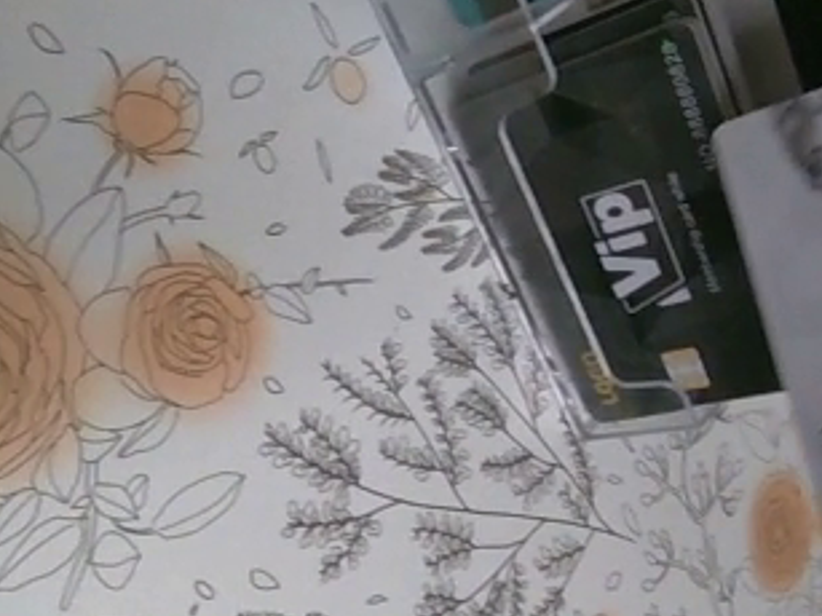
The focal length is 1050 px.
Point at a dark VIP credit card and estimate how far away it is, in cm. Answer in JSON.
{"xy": [614, 151], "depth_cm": 21.8}
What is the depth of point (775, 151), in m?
0.19
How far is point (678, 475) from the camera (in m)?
0.29
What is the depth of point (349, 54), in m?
0.21
